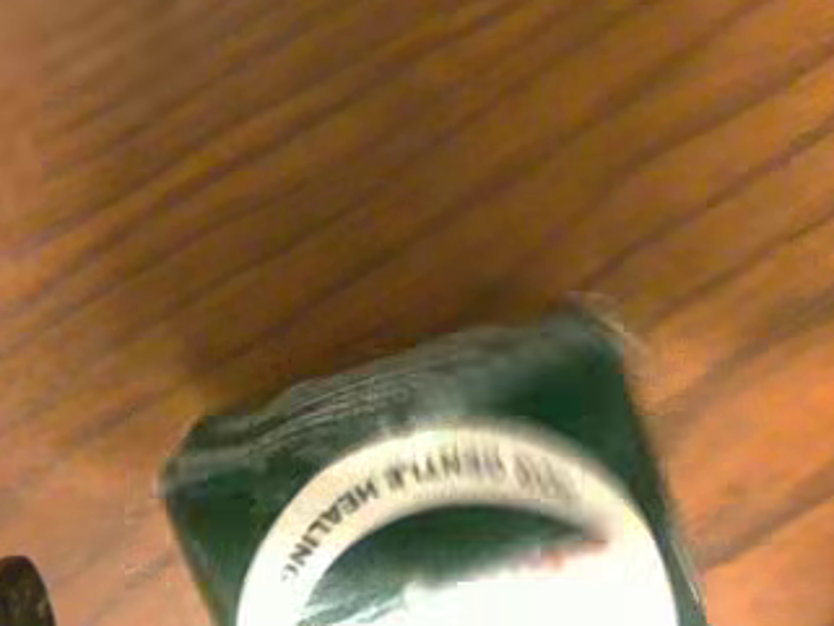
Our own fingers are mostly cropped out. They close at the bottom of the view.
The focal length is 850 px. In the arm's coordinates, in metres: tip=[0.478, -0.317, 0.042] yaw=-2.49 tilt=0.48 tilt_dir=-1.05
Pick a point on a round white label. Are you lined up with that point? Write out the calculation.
Round white label: pixel (458, 588)
Where the gripper would land: (442, 582)
Error right in the picture ≈ 0.002 m
Error up in the picture ≈ -0.001 m
Picture right, in the arm's axes = (cos(yaw), sin(yaw)) = (cos(-2.49), sin(-2.49)) = (-0.795, -0.606)
Picture up, in the arm's axes = (-sin(yaw), cos(yaw)) = (0.606, -0.795)
Move = error right · picture right + error up · picture up = 0.002 · (-0.795, -0.606) + (-0.001) · (0.606, -0.795) = (-0.002, 0.000) m
New position = tip + move = (0.478, -0.317) + (-0.002, 0.000) = (0.476, -0.317) m
Distance to move = √((-0.002)² + 0.000²) = 0.002 m
Lined up (within 0.02 m)? 0.002 < 0.02, so yes
